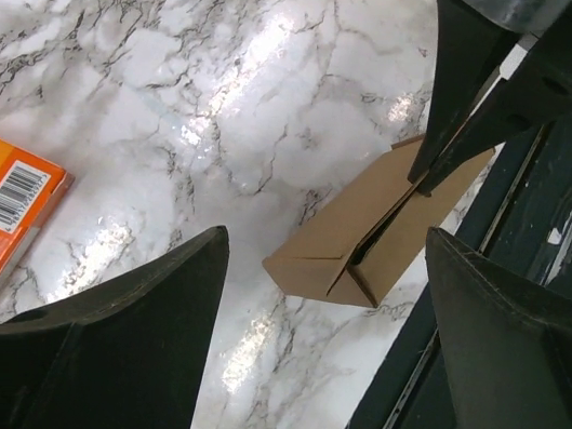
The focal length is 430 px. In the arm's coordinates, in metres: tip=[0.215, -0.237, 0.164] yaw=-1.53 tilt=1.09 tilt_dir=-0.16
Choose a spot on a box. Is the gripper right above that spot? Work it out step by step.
Box: at (368, 227)
Where the gripper would land: (258, 247)
Error right in the picture ≈ 0.034 m
Error up in the picture ≈ 0.008 m
Picture right, in the arm's axes = (cos(yaw), sin(yaw)) = (cos(-1.53), sin(-1.53)) = (0.041, -0.999)
Picture up, in the arm's axes = (-sin(yaw), cos(yaw)) = (0.999, 0.041)
Move = error right * picture right + error up * picture up = 0.034 * (0.041, -0.999) + 0.008 * (0.999, 0.041) = (0.009, -0.034) m
Goal = tip + move = (0.215, -0.237) + (0.009, -0.034) = (0.224, -0.271) m
Distance to move = sqrt(0.009^2 + (-0.034)^2) = 0.035 m
Lined up (within 0.02 m)? 0.035 >= 0.02, so no
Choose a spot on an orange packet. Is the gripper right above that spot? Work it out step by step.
Orange packet: at (16, 200)
Where the gripper would land: (258, 247)
Error right in the picture ≈ -0.131 m
Error up in the picture ≈ 0.022 m
Picture right, in the arm's axes = (cos(yaw), sin(yaw)) = (cos(-1.53), sin(-1.53)) = (0.041, -0.999)
Picture up, in the arm's axes = (-sin(yaw), cos(yaw)) = (0.999, 0.041)
Move = error right * picture right + error up * picture up = -0.131 * (0.041, -0.999) + 0.022 * (0.999, 0.041) = (0.017, 0.132) m
Goal = tip + move = (0.215, -0.237) + (0.017, 0.132) = (0.232, -0.105) m
Distance to move = sqrt(0.017^2 + 0.132^2) = 0.133 m
Lined up (within 0.02 m)? 0.133 >= 0.02, so no
